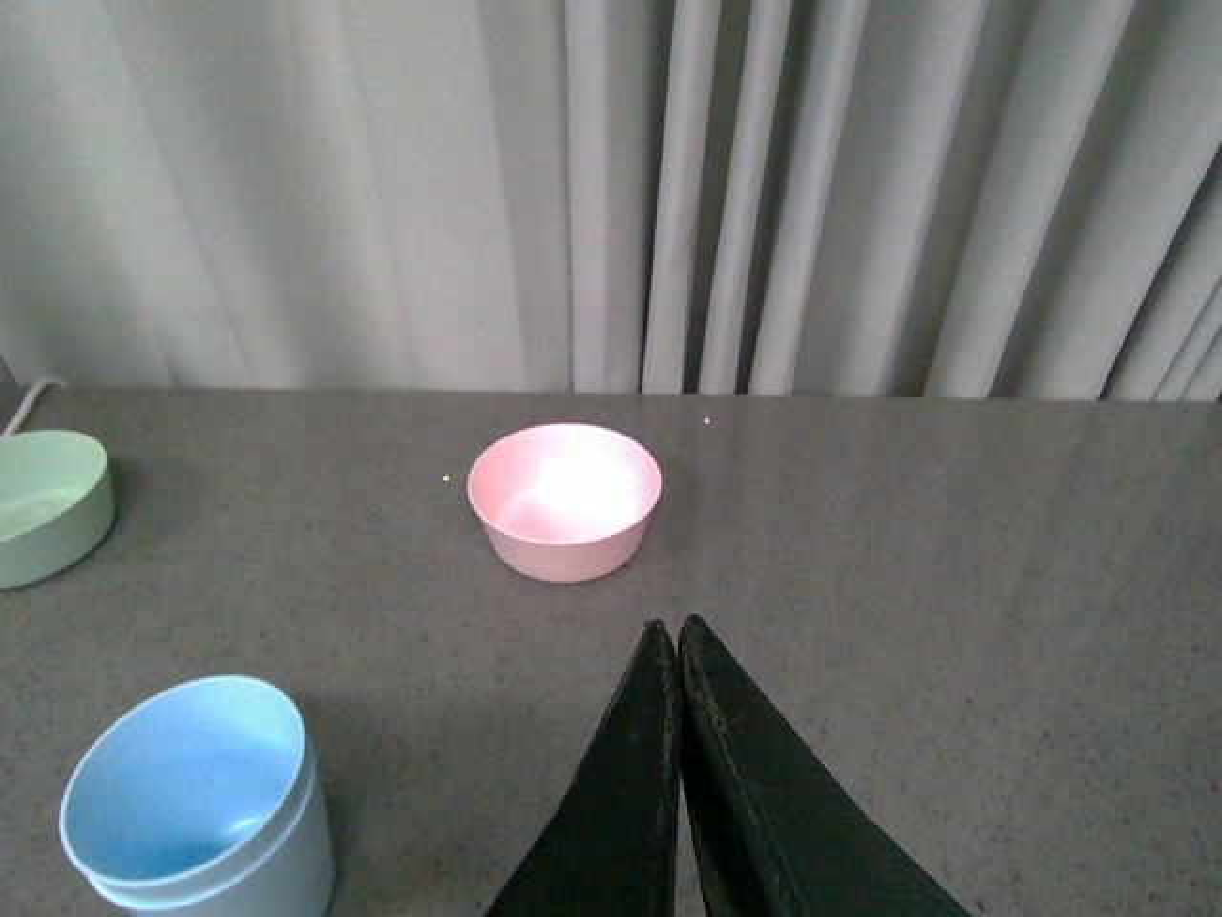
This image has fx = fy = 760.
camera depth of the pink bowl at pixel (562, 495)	20.9 inches
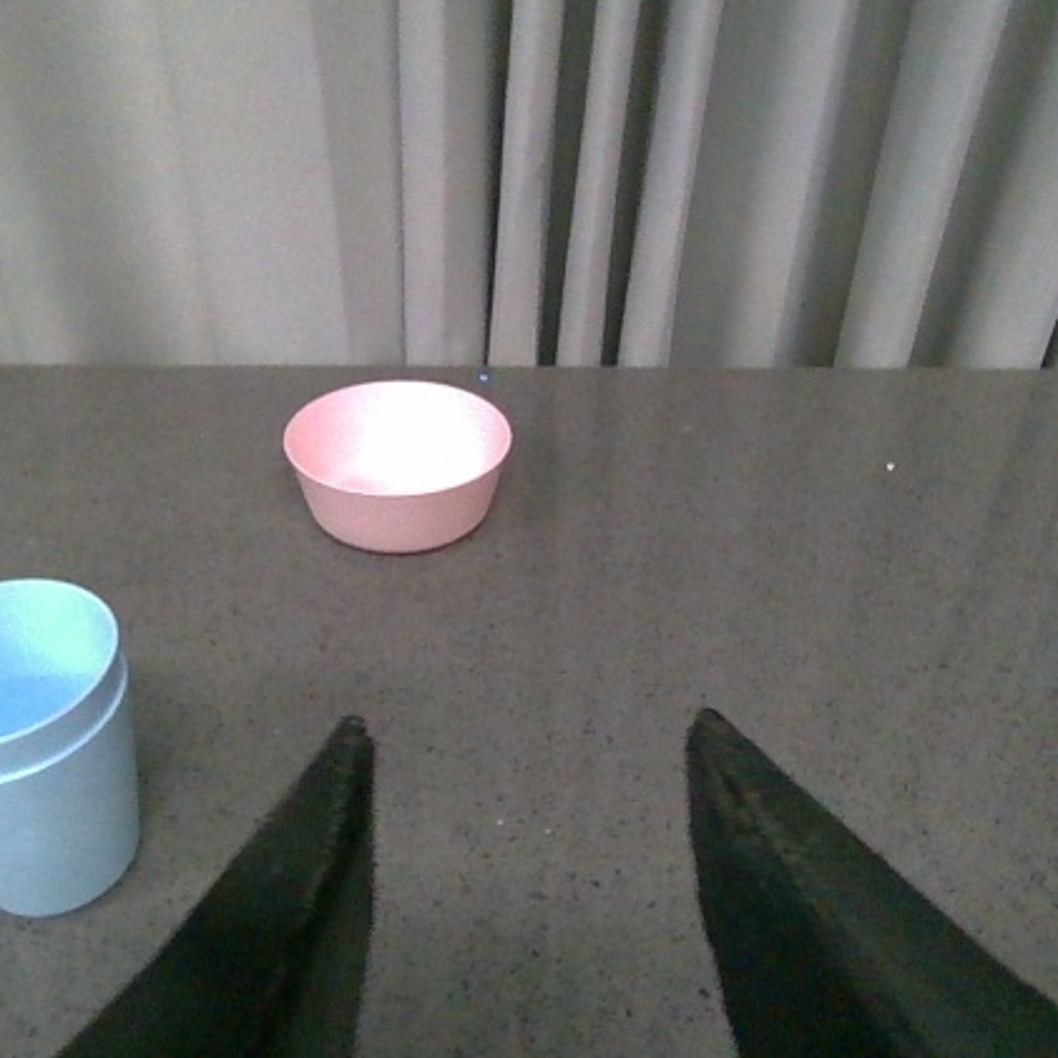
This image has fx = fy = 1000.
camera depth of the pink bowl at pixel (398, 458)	23.3 inches
